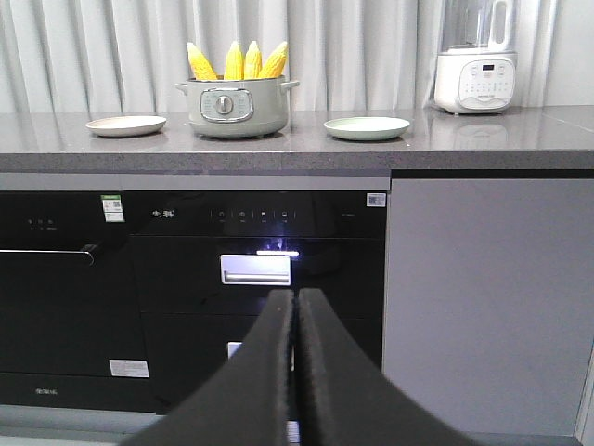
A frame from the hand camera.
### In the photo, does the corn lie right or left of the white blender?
left

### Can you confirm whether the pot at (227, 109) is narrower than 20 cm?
Yes

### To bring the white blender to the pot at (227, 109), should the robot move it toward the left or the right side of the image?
left

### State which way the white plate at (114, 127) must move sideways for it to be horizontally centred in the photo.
right

